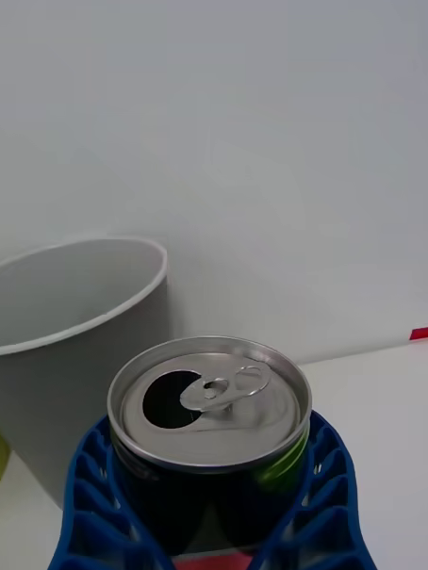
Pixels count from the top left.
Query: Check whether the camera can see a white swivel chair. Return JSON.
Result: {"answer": false}
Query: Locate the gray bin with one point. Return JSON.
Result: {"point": [71, 360]}
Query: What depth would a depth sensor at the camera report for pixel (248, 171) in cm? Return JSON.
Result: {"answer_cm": 39.9}
